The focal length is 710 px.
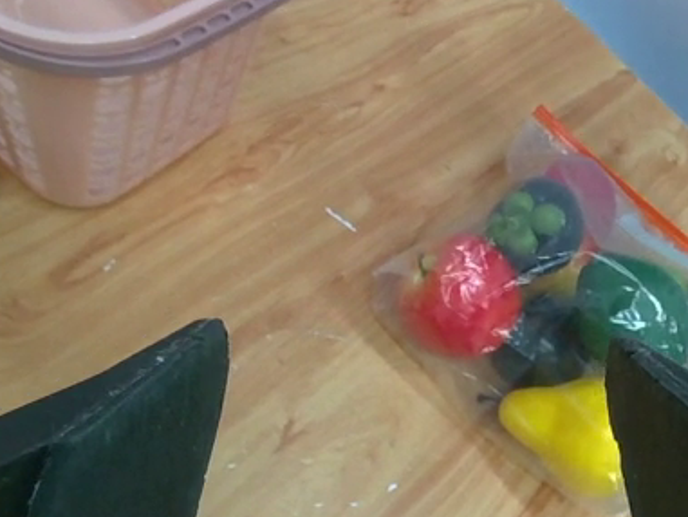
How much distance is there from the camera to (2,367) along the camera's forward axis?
1.324 feet

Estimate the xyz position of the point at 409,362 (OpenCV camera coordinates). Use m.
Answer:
(0.044, 0.069, 0.471)

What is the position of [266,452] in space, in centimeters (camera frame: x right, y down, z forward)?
(-4.4, 11.3, 41.9)

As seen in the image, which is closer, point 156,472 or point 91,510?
point 91,510

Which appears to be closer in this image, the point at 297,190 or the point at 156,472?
the point at 156,472

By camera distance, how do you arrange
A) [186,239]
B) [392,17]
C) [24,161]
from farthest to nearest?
[392,17] → [186,239] → [24,161]

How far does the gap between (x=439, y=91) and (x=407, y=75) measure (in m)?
0.031

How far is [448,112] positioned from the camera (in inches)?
23.18

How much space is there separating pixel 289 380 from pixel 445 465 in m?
0.112

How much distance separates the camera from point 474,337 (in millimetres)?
428

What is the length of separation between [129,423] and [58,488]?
19mm

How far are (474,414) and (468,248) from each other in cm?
11.7

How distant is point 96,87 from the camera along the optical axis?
1.106 ft

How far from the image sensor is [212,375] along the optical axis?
144 millimetres

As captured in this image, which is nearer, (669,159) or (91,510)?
(91,510)

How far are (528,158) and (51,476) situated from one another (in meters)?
0.524

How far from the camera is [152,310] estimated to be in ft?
1.449

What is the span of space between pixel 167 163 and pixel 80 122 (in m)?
0.116

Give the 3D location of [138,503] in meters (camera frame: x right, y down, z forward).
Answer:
(-0.030, 0.036, 0.108)

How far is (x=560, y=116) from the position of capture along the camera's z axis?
2.061 feet

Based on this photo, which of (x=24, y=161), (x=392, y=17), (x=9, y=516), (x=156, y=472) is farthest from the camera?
(x=392, y=17)

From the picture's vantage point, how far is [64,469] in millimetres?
87

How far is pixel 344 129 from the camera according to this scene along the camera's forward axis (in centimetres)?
54.9
